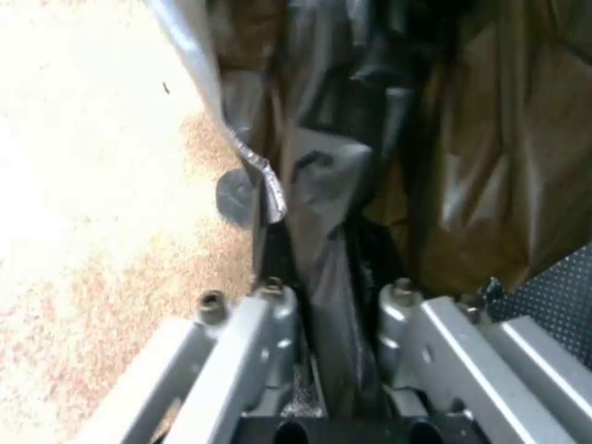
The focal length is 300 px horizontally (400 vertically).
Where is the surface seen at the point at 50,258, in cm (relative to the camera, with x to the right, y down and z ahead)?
(-23.6, 2.4, 28.8)

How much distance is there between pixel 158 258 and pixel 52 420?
13.4cm

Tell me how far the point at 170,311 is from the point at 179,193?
0.318 ft

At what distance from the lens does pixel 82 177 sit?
31.4 centimetres

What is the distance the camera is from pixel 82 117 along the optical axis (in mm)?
330

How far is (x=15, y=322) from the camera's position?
0.27 m

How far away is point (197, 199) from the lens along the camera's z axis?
1.111ft

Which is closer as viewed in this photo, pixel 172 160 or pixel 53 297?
pixel 53 297

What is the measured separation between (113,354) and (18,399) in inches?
2.96

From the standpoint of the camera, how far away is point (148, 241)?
0.32 metres

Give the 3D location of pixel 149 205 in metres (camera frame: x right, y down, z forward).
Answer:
(-0.157, -0.016, 0.324)

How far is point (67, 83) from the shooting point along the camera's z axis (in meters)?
0.34

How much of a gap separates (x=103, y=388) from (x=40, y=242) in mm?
124

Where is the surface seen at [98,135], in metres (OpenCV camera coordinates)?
(-0.216, -0.073, 0.329)

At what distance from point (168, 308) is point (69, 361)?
3.49 inches

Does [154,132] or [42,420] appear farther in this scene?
[154,132]

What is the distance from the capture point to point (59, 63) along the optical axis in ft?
1.11

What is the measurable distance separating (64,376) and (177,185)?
0.557 feet

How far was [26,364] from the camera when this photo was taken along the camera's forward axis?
266mm

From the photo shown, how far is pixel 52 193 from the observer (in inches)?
11.92

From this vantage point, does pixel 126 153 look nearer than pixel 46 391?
No
